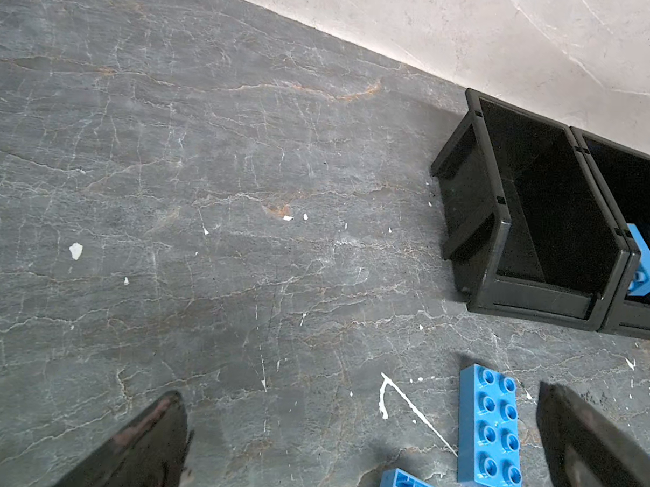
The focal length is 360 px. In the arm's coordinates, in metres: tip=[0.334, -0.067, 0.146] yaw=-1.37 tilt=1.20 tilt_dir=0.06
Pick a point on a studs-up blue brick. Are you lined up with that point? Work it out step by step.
Studs-up blue brick: pixel (488, 411)
Where the gripper would land if it went straight down: (279, 484)
Gap right in the picture ≈ 0.125 m
Gap up in the picture ≈ 0.036 m
Picture right, in the arm's axes = (cos(yaw), sin(yaw)) = (cos(-1.37), sin(-1.37)) = (0.199, -0.980)
Picture up, in the arm's axes = (-sin(yaw), cos(yaw)) = (0.980, 0.199)
Move = gap right * picture right + gap up * picture up = 0.125 * (0.199, -0.980) + 0.036 * (0.980, 0.199) = (0.060, -0.115) m
Target = tip + move = (0.334, -0.067) + (0.060, -0.115) = (0.394, -0.182) m
Length of the move = sqrt(0.060^2 + (-0.115)^2) = 0.130 m
Lined up (within 0.02 m)? 0.130 >= 0.02, so no
